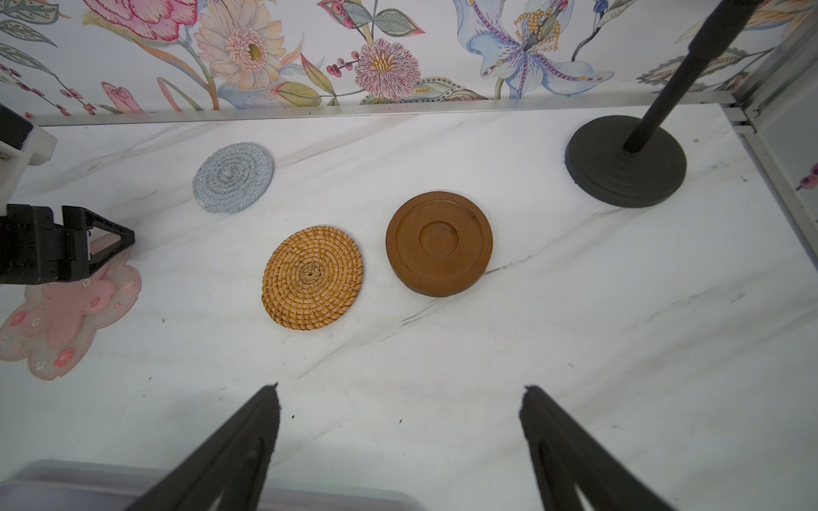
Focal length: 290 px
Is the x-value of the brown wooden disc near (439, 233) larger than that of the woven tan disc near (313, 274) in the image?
yes
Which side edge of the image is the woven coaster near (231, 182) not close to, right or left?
right
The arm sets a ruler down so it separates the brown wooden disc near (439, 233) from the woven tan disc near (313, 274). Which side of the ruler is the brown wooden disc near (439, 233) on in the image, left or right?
right
